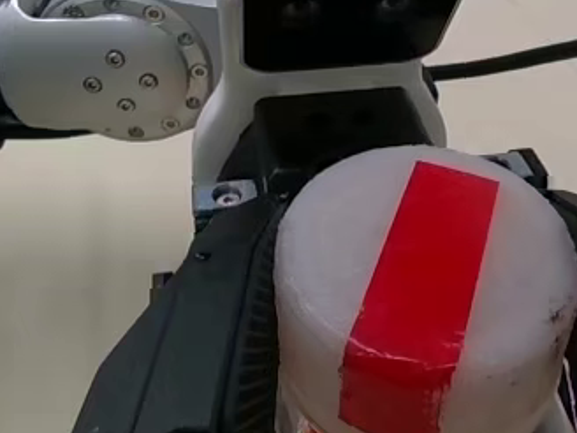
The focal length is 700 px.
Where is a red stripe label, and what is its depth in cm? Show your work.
Location: (412, 322)
Endpoints: (368, 290), (468, 317)
Size in the image = sqrt((468 - 368)^2 + (317 - 290)^2) = 104 px
Physical size: about 1.1 cm
Depth = focal length * physical size / size in the image = 700 * 1.1 / 104 = 7.4 cm
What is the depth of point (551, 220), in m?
0.086
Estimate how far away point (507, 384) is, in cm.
7.4
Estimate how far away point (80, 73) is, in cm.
21.6
